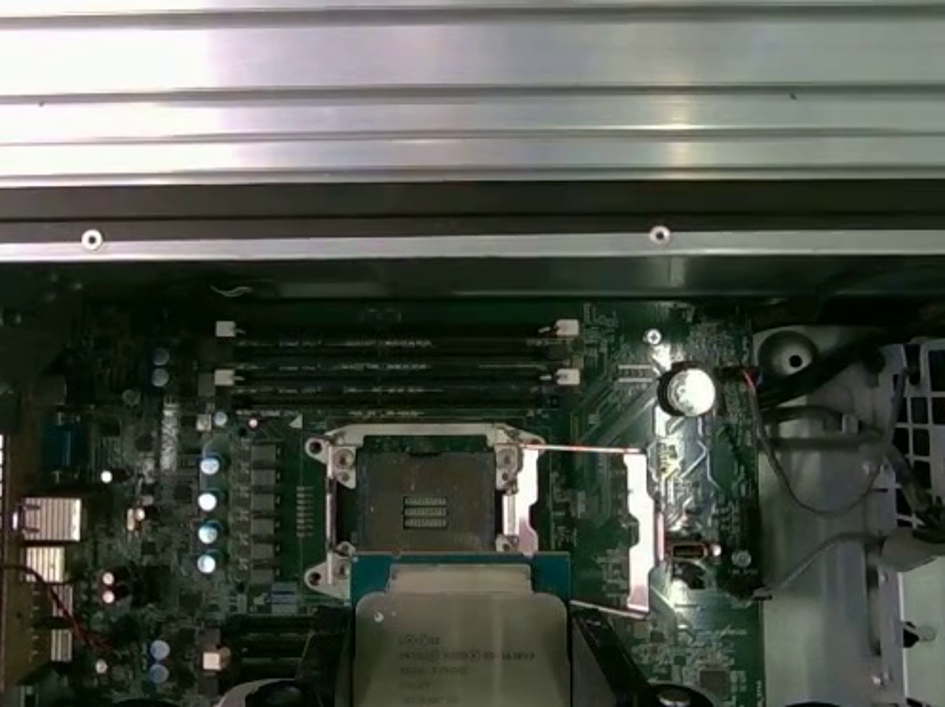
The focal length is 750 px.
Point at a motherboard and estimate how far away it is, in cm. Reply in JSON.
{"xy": [246, 447], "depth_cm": 32.5}
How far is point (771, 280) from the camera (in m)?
0.28
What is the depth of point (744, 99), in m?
0.35
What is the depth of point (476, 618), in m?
0.15
